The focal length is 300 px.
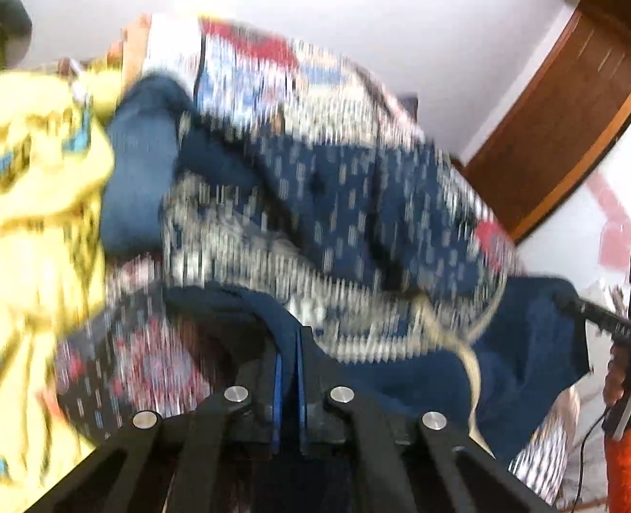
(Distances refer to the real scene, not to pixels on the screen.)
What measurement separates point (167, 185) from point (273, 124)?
0.24 metres

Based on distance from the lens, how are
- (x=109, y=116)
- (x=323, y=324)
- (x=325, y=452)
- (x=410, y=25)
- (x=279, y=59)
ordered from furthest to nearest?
(x=410, y=25) → (x=279, y=59) → (x=109, y=116) → (x=323, y=324) → (x=325, y=452)

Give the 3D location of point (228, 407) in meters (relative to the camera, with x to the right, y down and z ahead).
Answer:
(-0.022, 0.040, 0.069)

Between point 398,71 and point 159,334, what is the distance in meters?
1.70

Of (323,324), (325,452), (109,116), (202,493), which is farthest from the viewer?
(109,116)

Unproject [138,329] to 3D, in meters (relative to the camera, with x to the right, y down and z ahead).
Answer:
(-0.147, 0.061, 0.210)

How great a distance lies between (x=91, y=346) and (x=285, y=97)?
1.702 feet

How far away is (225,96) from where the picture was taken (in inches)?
17.00

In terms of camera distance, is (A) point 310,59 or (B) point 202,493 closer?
(B) point 202,493

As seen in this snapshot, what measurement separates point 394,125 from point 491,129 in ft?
5.91

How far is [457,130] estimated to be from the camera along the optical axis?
1860 mm

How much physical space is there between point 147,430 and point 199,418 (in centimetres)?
1.5

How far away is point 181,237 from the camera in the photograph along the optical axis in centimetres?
25.3

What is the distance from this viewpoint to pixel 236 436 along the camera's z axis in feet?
0.21

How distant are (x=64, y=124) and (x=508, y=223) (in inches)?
90.61

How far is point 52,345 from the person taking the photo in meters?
0.16

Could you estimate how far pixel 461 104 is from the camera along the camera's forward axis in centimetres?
165.7

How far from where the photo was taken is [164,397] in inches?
7.24

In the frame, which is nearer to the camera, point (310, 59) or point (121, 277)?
point (121, 277)

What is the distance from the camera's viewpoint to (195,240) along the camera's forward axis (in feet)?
0.83

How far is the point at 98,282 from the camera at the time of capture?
0.733ft

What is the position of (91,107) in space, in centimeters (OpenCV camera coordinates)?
(-25.4, -17.6, 23.5)

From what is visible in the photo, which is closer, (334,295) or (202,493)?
(202,493)
